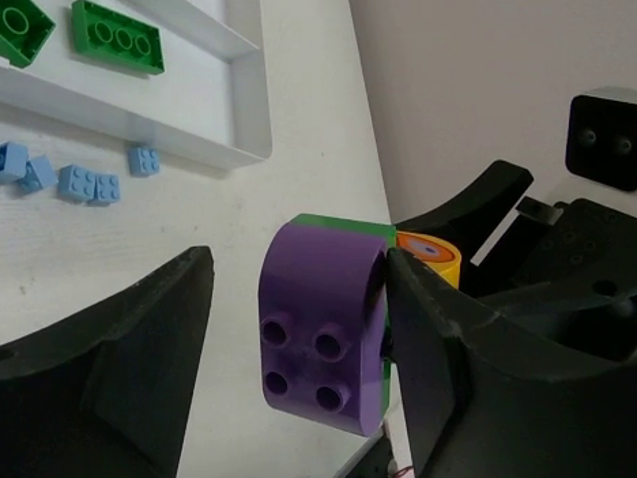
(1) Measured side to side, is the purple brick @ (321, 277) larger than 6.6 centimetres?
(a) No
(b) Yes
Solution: a
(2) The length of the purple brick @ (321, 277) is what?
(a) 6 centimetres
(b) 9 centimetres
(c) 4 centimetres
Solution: a
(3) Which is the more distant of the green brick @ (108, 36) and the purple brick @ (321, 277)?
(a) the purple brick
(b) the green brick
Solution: b
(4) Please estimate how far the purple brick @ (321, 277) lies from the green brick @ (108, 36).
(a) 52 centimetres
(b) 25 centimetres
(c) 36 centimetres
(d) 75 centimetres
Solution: b
